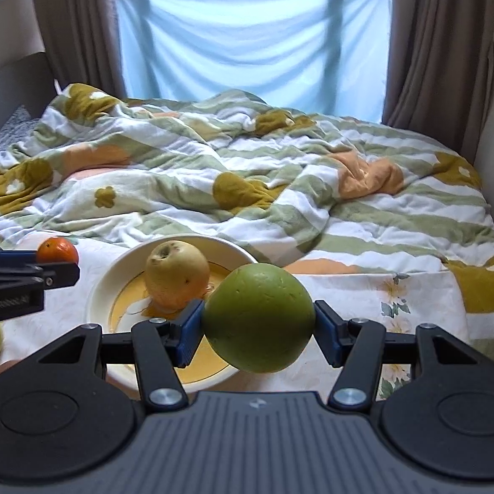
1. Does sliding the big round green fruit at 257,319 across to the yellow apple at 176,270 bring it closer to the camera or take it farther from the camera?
farther
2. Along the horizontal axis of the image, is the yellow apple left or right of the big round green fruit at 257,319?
left
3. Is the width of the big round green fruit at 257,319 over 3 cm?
yes
